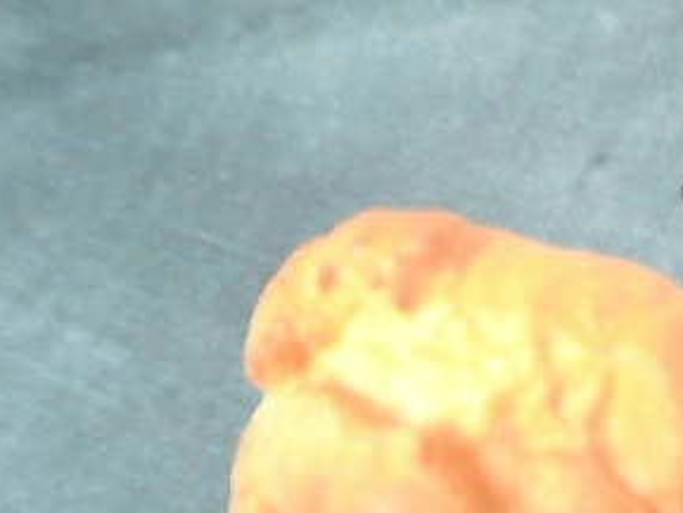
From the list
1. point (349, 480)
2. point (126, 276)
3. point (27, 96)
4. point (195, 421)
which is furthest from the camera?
point (27, 96)

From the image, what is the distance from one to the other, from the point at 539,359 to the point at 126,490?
208 mm

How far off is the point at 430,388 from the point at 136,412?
207 mm

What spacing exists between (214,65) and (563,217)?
116mm

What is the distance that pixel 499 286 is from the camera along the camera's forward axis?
0.321ft

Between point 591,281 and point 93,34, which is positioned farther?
point 93,34

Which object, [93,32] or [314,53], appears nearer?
[314,53]

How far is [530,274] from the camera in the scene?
0.100m

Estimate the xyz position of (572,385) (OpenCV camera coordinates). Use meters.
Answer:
(0.020, 0.011, 0.091)

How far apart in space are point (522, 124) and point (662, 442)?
0.683ft

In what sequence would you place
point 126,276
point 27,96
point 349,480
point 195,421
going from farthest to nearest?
point 27,96 → point 126,276 → point 195,421 → point 349,480

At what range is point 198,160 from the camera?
0.313 meters

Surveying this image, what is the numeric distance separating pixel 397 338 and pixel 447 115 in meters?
0.207

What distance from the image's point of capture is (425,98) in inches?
11.79

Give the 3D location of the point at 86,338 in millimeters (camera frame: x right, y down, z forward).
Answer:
(-69, 23, 300)

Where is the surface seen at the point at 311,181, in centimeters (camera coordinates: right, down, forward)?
(-0.8, -2.1, 30.0)

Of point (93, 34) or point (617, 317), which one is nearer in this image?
point (617, 317)

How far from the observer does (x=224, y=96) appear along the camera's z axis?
31.8 centimetres

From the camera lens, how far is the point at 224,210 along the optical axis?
0.997 feet

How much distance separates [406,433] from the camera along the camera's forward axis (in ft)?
0.292

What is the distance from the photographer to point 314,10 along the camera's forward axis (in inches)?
12.64

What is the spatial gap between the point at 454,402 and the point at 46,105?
0.883 feet

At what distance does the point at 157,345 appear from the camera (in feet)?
0.962
